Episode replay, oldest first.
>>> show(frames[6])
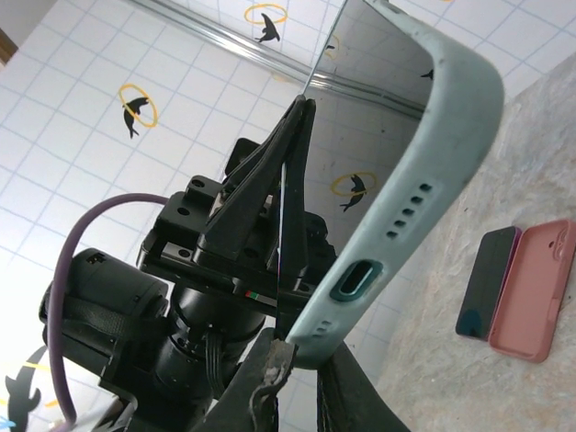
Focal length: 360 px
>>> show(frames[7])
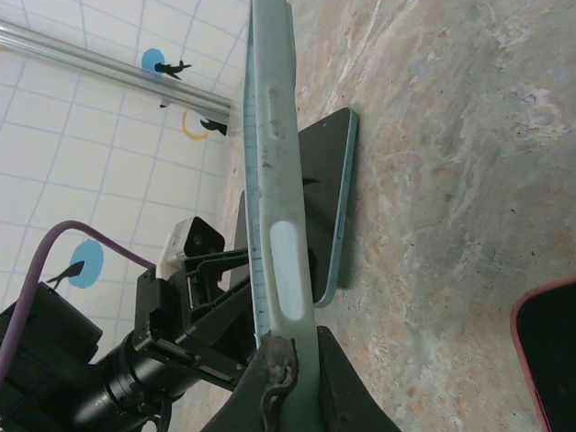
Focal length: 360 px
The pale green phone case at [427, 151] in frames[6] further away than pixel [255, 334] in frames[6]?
no
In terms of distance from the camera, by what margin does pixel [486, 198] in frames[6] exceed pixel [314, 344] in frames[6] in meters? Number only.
0.487
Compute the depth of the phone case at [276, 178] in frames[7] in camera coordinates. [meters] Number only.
0.085
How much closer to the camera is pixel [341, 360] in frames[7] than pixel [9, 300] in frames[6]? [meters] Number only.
0.588
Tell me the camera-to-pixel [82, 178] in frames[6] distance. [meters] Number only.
0.723
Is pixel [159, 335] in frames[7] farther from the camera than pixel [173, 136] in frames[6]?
no
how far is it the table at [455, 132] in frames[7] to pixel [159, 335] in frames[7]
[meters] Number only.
0.199
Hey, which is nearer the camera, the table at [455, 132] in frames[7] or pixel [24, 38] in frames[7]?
table at [455, 132] in frames[7]
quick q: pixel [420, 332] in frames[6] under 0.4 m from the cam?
no
